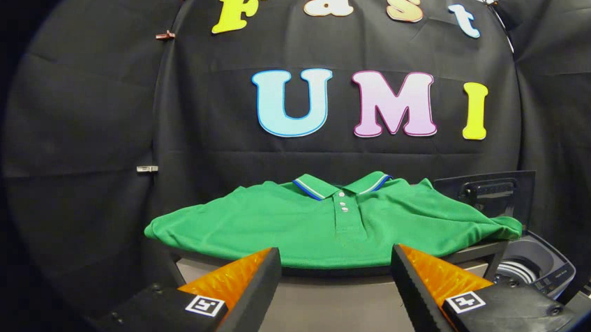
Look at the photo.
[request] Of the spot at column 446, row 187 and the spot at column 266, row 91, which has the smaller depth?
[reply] The spot at column 446, row 187.
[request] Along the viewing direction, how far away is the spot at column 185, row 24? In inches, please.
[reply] Approximately 33.7in.
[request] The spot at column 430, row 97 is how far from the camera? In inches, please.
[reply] Approximately 32.4in.
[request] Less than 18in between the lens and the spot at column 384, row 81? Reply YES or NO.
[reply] NO.
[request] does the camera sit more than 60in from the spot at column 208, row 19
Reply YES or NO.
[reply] NO.
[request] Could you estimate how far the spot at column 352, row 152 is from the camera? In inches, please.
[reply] Approximately 35.1in.
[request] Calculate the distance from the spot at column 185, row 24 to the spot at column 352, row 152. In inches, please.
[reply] Approximately 44.6in.
